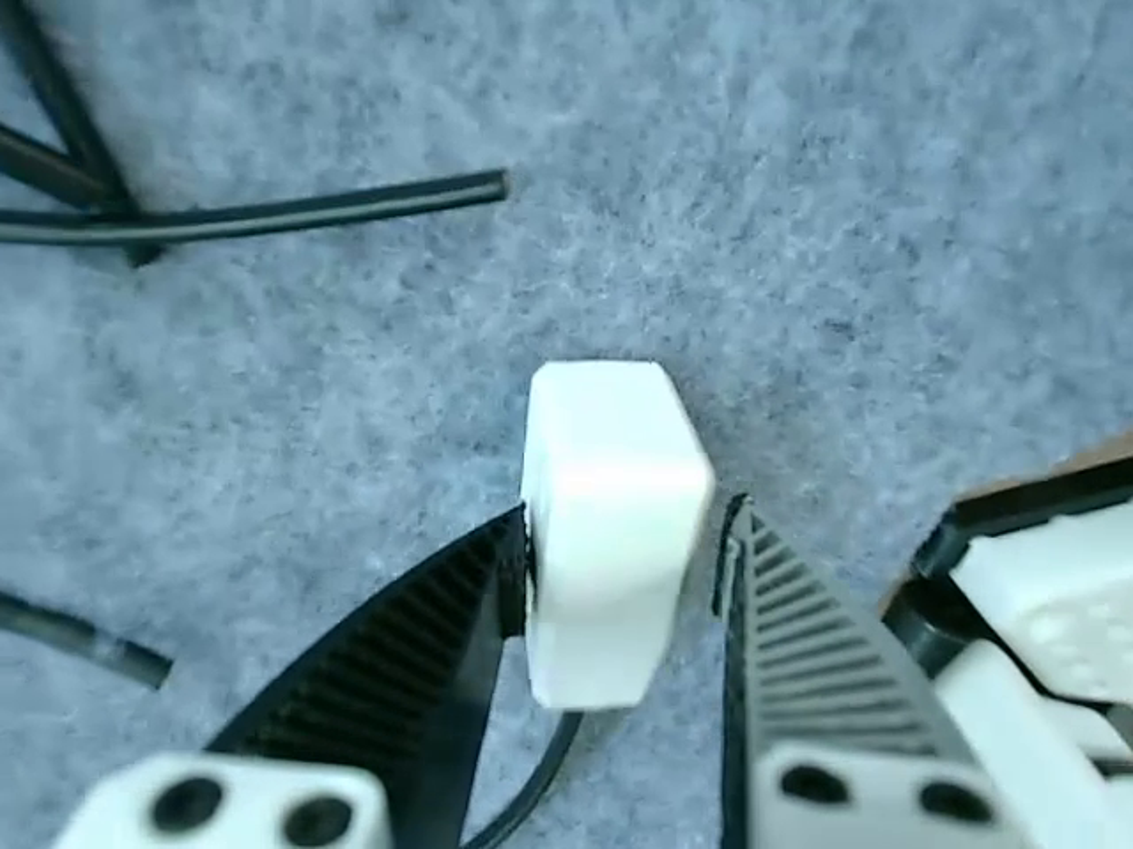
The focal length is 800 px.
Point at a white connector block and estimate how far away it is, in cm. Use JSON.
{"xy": [613, 512], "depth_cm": 10.3}
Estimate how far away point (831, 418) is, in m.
0.133
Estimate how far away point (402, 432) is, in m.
0.125
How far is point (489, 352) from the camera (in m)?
0.120
